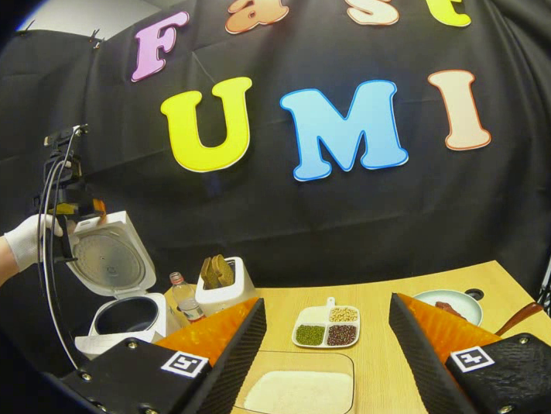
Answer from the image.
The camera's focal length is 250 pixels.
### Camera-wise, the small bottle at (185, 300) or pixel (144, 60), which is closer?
Closer: the small bottle at (185, 300)

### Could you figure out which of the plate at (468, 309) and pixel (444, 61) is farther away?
Pixel (444, 61), I'd say.

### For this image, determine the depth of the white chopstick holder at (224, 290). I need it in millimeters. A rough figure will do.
About 528 mm.

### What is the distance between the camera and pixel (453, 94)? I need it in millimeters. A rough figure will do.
Roughly 582 mm.

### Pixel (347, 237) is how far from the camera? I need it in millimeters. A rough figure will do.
Approximately 758 mm.

